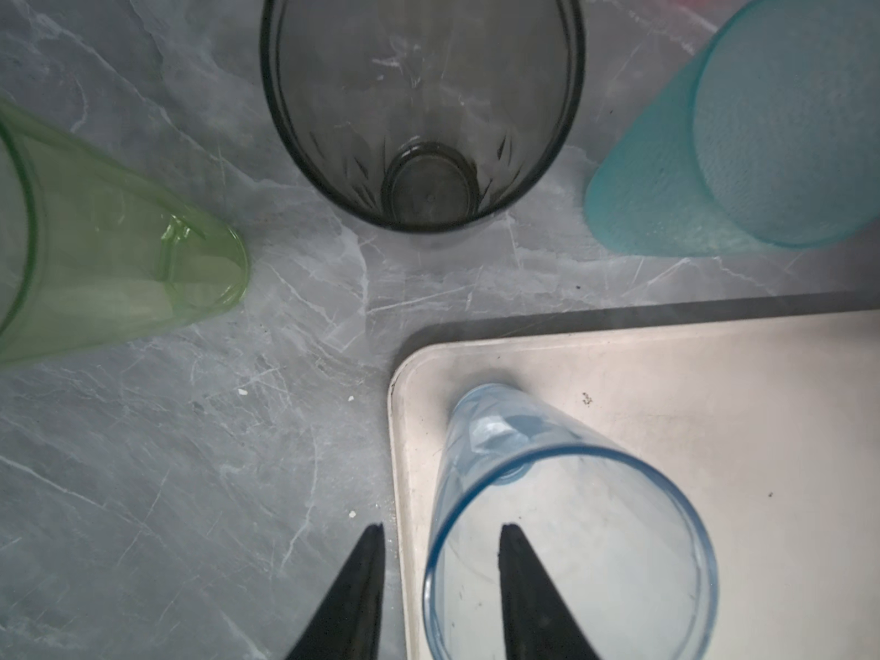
forward reach from the jaw tips to the beige tray located at 796,430 = 130 mm
the beige tray located at 796,430 side relative to gripper (left/right) = Right
